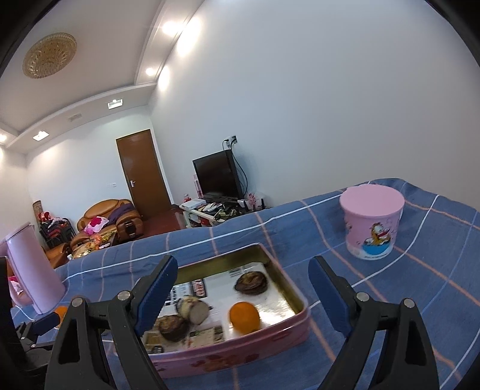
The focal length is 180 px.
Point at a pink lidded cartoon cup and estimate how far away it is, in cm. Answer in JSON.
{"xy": [371, 220], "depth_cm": 19.1}
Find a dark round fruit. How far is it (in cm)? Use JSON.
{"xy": [251, 283], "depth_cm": 22.5}
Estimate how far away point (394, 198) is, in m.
0.20
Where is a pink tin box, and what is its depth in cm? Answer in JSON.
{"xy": [234, 357], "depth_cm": 12.4}
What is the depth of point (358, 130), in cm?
76.0
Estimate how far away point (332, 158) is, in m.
0.96
